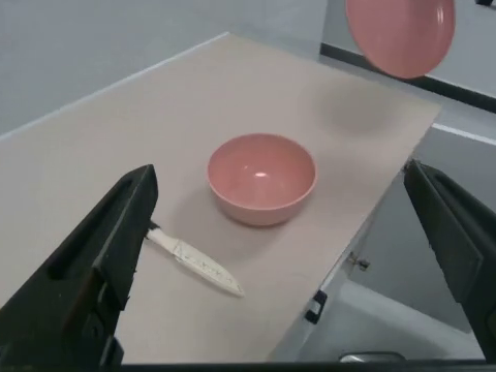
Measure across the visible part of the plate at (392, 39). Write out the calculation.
True span ≈ 12.4 cm
Edges: (353, 39), (452, 39)
Apparent span = 452 − 353 = 99 px
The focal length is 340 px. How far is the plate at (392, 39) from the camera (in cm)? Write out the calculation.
Distance from the camera = focal length × true span ÷ apparent span = 340 × 12.4 ÷ 99 = 42.6 cm
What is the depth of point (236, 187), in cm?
48.7
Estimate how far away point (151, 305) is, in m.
0.38
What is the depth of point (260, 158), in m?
0.50
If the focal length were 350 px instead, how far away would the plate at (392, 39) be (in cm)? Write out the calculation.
Distance from the camera = focal length × true span ÷ apparent span = 350 × 12.4 ÷ 99 = 43.8 cm
